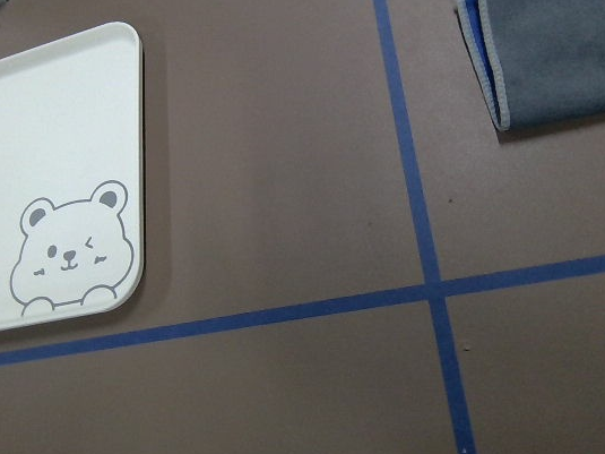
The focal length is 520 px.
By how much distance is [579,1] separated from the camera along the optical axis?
35.1 cm

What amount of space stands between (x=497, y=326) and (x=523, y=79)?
0.159m

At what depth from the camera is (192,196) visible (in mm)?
402

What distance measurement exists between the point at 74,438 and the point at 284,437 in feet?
0.514

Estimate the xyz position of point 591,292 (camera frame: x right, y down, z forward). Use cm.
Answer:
(16.6, 3.8, 30.6)

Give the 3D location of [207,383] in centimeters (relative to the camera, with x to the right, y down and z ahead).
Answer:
(-6.4, 10.5, 35.2)

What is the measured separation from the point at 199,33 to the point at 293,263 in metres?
0.229

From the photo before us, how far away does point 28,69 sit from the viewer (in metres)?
0.498

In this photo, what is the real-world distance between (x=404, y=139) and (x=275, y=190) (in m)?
0.099

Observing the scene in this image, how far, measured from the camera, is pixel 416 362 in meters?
0.320

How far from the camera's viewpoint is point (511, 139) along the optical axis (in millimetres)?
346

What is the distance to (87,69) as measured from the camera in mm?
475

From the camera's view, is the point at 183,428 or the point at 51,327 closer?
the point at 183,428

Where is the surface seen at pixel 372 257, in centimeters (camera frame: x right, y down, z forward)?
(4.6, 2.0, 34.8)

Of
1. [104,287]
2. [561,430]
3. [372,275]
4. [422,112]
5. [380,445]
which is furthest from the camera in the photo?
[104,287]

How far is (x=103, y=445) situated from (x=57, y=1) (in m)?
0.425

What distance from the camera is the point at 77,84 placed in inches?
18.62

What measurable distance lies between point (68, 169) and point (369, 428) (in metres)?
0.322

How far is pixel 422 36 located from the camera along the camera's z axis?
38.8cm

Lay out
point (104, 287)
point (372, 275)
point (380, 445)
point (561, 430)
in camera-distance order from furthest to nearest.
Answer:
point (104, 287) → point (372, 275) → point (380, 445) → point (561, 430)

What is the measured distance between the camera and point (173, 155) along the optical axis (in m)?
0.419

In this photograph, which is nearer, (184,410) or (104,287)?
(184,410)

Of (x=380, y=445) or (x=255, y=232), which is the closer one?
(x=380, y=445)
